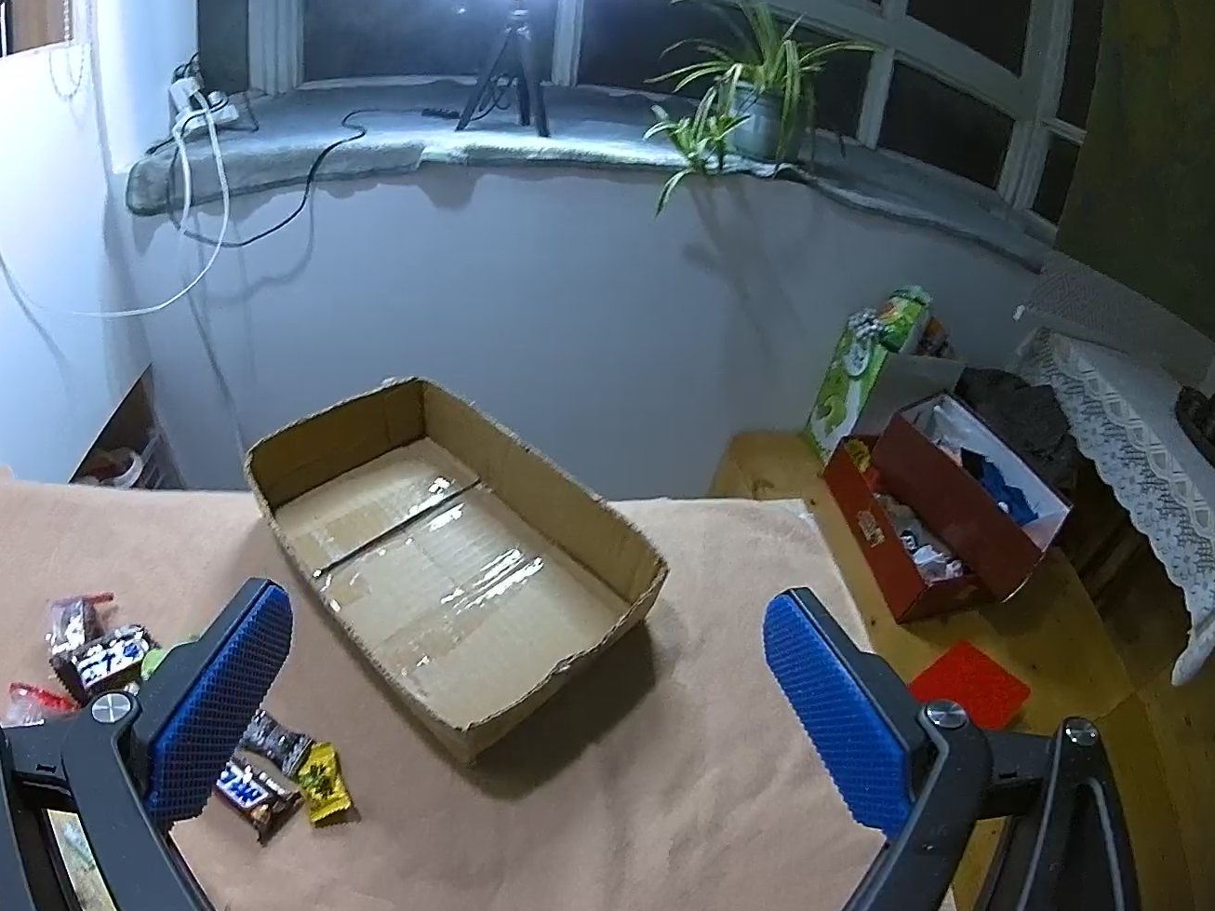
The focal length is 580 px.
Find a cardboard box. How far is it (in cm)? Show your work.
Position in the image: (475, 574)
Endpoints: (341, 623), (540, 455)
Span in the image = √((540 - 341)² + (623 - 455)²) = 260 px
Actual span ≈ 17.4 cm
Distance = focal length × actual span / span in the image = 580 × 17.4 / 260 = 38.8 cm
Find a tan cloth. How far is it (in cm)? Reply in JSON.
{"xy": [631, 872], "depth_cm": 22.8}
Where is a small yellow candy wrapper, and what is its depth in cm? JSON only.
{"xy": [321, 780], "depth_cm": 25.1}
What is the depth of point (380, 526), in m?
0.399
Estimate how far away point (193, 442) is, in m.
0.873
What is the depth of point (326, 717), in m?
0.289
